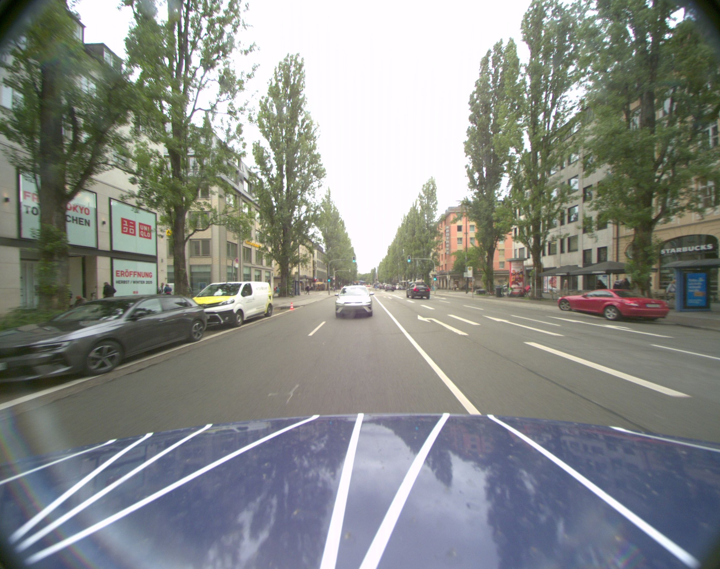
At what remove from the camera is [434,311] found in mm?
14558

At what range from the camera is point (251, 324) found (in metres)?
11.6

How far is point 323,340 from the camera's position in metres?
7.72

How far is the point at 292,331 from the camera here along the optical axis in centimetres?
946

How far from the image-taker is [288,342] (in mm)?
7556

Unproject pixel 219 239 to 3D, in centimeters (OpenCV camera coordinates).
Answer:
(-1704, -580, 3034)

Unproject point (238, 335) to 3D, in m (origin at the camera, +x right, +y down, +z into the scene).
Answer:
(-4.35, 1.70, 8.97)

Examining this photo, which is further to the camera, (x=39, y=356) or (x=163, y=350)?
(x=163, y=350)

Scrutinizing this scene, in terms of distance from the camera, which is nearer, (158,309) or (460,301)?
(158,309)

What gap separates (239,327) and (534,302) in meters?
20.9

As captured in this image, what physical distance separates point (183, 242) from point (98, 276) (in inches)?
292

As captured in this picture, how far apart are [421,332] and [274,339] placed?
4792 millimetres

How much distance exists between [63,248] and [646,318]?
21.5m

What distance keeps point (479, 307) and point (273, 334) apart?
47.1 feet

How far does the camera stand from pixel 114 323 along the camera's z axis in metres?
6.33

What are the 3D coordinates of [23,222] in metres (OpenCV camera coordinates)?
(-17.21, -3.32, 12.88)

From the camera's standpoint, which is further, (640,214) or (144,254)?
(144,254)

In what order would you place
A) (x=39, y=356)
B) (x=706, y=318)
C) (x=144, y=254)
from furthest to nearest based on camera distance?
(x=144, y=254)
(x=706, y=318)
(x=39, y=356)

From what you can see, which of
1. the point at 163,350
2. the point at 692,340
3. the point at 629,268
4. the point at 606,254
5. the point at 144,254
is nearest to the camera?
the point at 163,350

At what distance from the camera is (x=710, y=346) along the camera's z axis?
22.0 feet

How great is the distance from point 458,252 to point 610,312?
44.3 m

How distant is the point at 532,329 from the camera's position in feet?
29.6

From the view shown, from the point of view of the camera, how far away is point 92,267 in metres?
16.4
